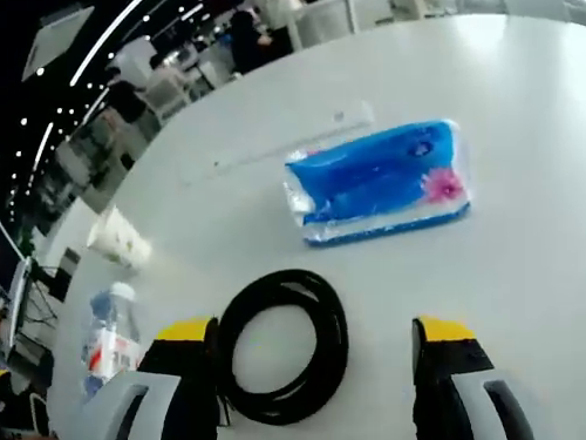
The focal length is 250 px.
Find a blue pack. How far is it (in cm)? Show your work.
Position in the image: (393, 181)
Opposite edges: (367, 136), (386, 233)
Size in pixels = √((386 − 367)² + (233 − 136)²) = 99 px
True size ≈ 7.2 cm
Distance from the camera = focal length × true size ÷ size in pixels = 250 × 7.2 ÷ 99 = 18.2 cm
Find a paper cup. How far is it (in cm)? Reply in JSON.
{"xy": [114, 237], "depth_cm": 23.1}
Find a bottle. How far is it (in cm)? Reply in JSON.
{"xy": [114, 313], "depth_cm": 18.2}
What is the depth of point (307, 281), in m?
0.164
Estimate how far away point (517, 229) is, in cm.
12.9
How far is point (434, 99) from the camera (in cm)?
25.7
